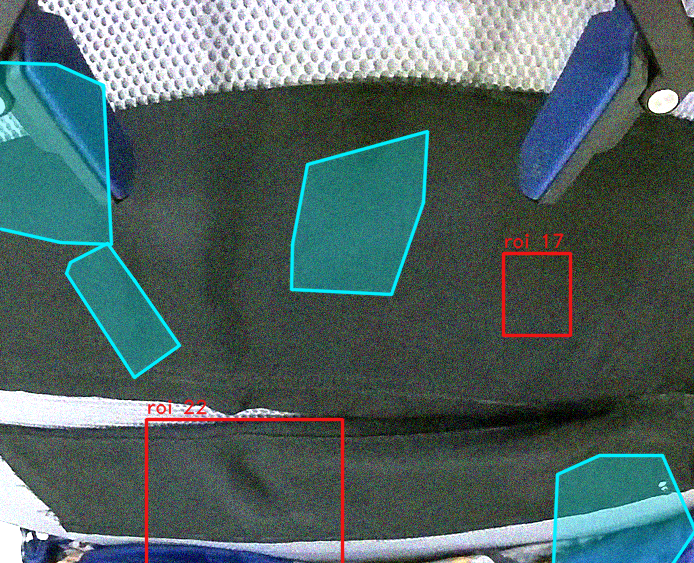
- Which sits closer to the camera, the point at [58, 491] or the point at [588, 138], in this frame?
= point at [588, 138]
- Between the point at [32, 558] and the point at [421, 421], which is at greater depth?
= point at [32, 558]
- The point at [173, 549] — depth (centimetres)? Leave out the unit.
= 41.5
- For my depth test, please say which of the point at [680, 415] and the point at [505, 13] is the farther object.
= point at [680, 415]
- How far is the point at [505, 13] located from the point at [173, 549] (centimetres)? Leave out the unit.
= 54.2
